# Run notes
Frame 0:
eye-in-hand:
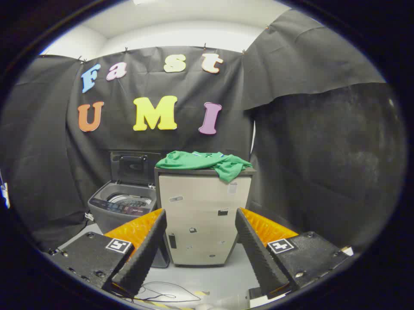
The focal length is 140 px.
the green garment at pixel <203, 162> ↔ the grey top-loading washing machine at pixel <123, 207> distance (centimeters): 52.2
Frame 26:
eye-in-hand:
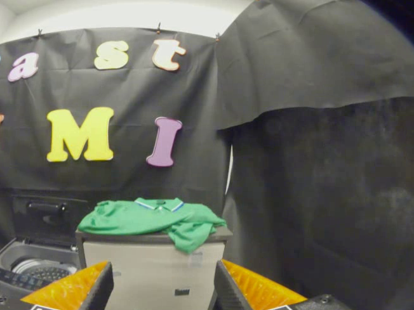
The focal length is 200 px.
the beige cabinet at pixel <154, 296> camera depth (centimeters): 43.5
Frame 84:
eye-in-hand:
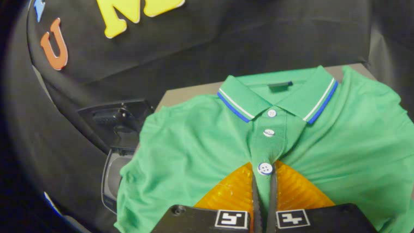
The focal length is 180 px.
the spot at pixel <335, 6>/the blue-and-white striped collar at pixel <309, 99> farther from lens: spot at pixel <335, 6>
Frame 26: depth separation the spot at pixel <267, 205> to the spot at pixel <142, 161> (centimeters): 22.2
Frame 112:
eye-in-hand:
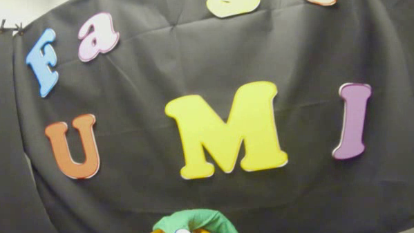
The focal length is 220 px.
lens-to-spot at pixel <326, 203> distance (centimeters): 65.2
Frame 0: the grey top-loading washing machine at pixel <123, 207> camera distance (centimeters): 59.0
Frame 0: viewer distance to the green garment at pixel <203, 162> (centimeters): 51.8
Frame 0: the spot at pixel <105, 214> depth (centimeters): 49.2
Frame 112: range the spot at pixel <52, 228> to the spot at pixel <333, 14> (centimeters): 171.1
